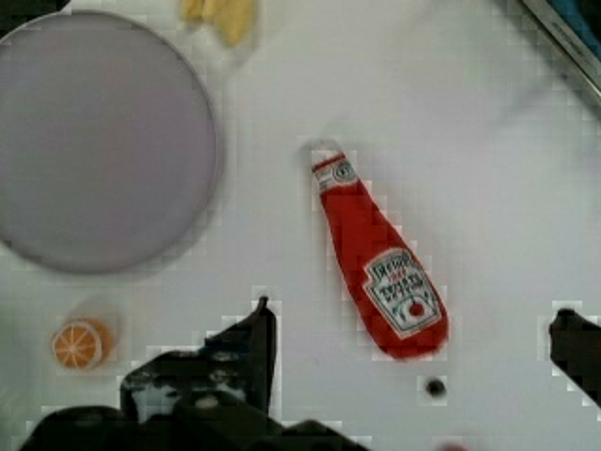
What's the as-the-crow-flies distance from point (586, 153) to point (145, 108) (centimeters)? 42.0 centimeters.
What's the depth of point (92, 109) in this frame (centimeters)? 53.5 centimeters.
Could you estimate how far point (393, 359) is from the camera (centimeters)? 56.2 centimeters.
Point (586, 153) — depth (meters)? 0.559 meters.
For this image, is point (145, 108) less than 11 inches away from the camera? Nope.
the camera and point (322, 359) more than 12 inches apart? Yep.
